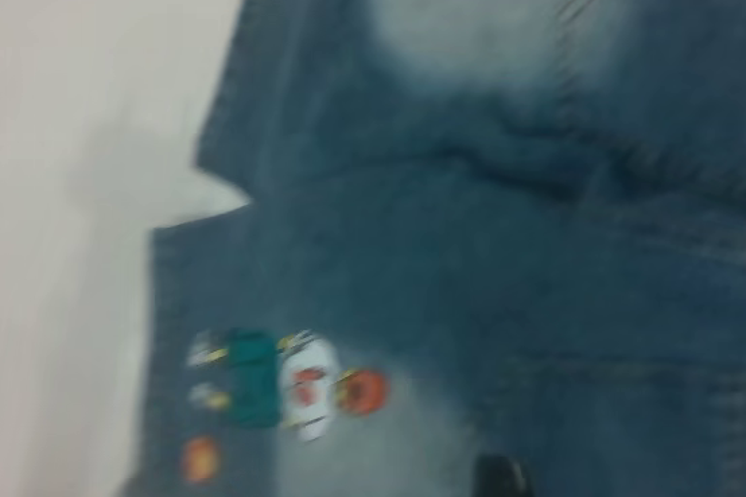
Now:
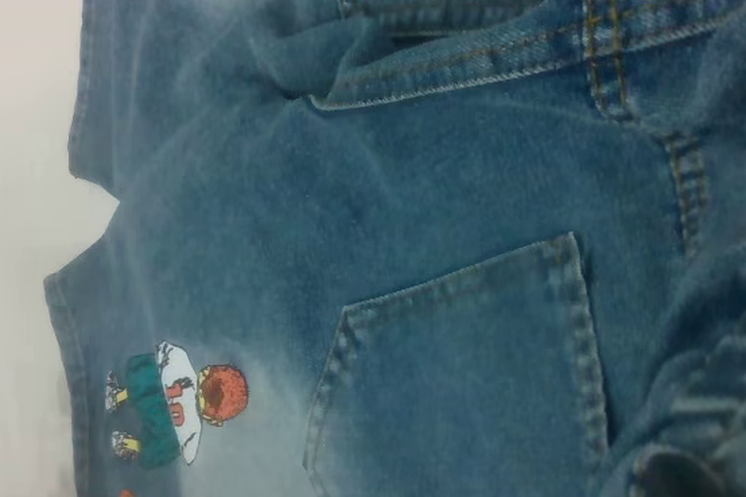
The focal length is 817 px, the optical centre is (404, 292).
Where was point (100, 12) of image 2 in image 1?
[259, 41]
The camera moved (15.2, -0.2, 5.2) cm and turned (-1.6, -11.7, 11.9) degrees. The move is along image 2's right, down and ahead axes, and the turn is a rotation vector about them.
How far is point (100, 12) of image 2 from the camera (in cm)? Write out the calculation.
Same point in image 1: (259, 41)
Lens distortion: small
With the camera's turn undone = (259, 41) rotated by (1.6, 11.7, -11.9) degrees = (375, 39)
Disparity in x = 375 - 100 = 275 px
Pixels from centre = 375 - 404 = -29 px
Depth = (focal length · move right - pixels from centre · move ahead) / disparity = (817 · 15.2 - (-29) · 5.2) / 275 = (12418.4 - (-150.8)) / 275 = 12569.2 / 275 = 45.7 cm
